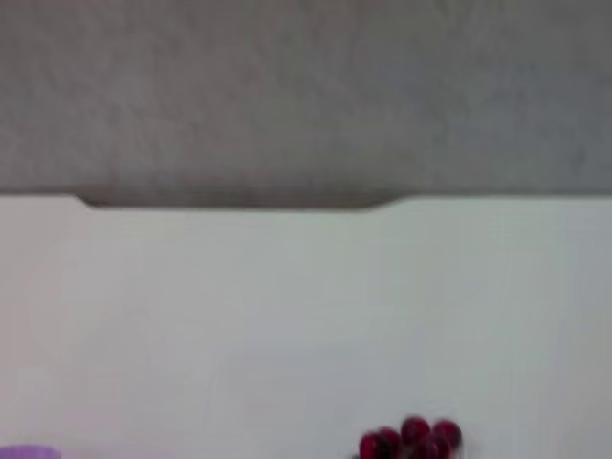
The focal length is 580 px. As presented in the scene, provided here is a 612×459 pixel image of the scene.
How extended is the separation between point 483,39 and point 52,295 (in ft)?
1.478

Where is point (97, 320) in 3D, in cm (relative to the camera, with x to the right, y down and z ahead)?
(-19.1, 8.0, 51.8)

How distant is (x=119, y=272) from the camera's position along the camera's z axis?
0.570 m

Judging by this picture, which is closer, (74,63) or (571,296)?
(571,296)

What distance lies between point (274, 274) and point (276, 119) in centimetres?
15.2

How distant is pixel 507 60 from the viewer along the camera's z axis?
45.8 cm

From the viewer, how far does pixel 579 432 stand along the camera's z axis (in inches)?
13.71

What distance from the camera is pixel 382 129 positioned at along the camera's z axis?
531mm

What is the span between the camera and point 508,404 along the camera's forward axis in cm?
37.2

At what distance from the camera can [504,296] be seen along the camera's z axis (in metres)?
0.447

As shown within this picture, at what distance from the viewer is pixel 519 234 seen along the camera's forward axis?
1.644 feet

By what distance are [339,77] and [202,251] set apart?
8.37 inches

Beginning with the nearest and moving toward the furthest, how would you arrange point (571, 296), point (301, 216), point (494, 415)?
point (494, 415), point (571, 296), point (301, 216)

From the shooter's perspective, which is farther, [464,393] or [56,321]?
[56,321]

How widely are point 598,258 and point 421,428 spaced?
0.717ft

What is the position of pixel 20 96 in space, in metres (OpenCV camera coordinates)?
(-0.316, -0.146, 0.633)

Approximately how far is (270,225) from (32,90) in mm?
295

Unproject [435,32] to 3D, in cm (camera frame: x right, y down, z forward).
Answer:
(9.7, -15.7, 45.9)

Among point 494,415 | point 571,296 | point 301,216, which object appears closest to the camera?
point 494,415

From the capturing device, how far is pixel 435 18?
1.485 feet

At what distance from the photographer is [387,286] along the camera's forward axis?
0.481m

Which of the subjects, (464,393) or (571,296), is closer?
(464,393)

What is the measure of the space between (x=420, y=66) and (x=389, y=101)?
4.2 cm
